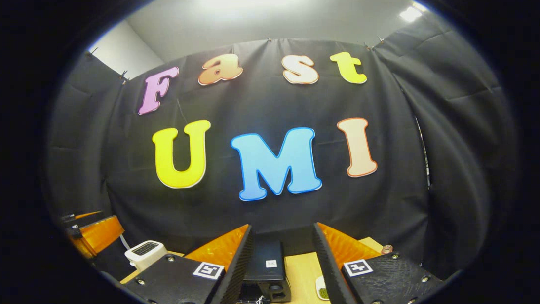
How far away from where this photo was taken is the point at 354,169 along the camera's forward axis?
62.9cm

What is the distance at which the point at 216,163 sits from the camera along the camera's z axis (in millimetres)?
636

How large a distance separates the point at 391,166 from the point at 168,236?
3.927ft

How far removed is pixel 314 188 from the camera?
2.032ft

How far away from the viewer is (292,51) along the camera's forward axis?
73.7cm

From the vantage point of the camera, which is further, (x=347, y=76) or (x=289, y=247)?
(x=347, y=76)

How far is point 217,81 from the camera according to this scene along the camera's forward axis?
2.264 feet

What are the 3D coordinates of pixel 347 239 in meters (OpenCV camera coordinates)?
(0.059, 0.076, 0.093)

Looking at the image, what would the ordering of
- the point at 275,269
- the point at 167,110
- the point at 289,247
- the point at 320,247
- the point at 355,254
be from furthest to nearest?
the point at 167,110
the point at 289,247
the point at 275,269
the point at 320,247
the point at 355,254

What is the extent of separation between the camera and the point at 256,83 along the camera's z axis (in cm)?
69.2

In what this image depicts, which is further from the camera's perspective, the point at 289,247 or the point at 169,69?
the point at 169,69

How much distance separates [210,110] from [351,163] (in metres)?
0.693

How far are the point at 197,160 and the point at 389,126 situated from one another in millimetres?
961

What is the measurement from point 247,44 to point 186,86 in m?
0.451

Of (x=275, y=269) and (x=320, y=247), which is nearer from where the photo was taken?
(x=320, y=247)

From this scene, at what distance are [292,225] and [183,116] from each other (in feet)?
2.469

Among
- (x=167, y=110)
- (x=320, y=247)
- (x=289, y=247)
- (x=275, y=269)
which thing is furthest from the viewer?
(x=167, y=110)

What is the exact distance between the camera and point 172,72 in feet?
2.261

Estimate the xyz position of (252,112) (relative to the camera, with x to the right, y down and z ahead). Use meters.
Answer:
(-0.078, -0.198, 0.669)

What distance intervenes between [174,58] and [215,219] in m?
1.096

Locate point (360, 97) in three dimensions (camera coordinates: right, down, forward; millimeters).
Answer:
(471, -333, 690)

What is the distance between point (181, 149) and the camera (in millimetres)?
639

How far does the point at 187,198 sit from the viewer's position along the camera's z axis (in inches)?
24.05
